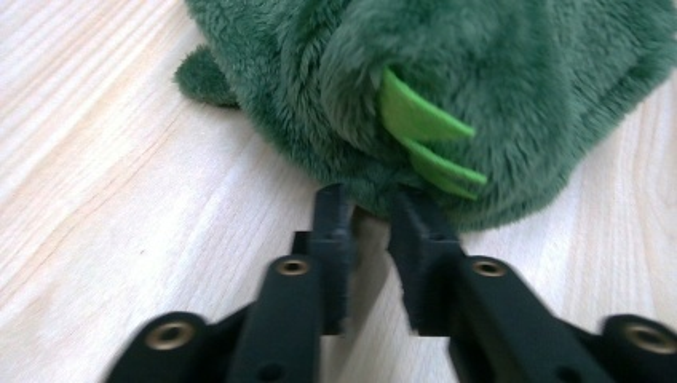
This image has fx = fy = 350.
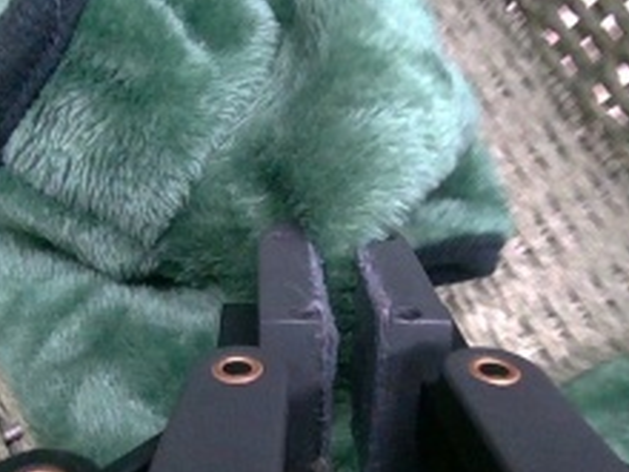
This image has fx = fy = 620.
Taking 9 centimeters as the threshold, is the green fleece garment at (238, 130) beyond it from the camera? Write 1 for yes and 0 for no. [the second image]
1
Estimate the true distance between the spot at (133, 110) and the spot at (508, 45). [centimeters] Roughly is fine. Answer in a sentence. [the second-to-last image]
The real-world distance between the spot at (133, 110) and the spot at (508, 45) is approximately 13 centimeters.
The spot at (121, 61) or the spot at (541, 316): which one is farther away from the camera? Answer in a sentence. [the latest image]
Comparing the spot at (541, 316) and the spot at (121, 61), the more distant object is the spot at (541, 316).
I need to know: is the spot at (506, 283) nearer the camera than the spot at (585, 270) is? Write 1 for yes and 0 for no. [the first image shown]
1
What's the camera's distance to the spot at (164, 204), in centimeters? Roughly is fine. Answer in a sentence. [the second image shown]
The range from the camera to the spot at (164, 204) is 12 centimeters.
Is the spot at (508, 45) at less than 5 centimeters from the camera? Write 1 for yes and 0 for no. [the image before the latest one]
0
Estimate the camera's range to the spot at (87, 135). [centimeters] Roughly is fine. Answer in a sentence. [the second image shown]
The camera is separated from the spot at (87, 135) by 12 centimeters.
